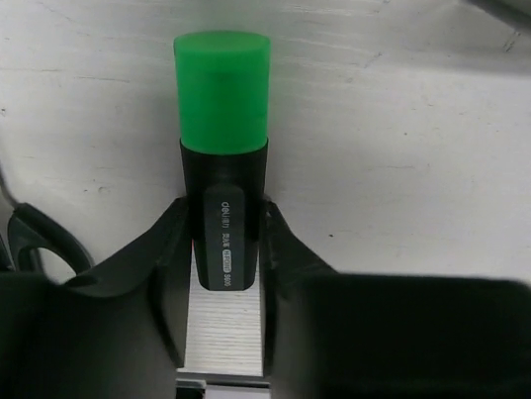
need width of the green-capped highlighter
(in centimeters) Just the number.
2.7
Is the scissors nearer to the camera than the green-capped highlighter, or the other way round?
green-capped highlighter
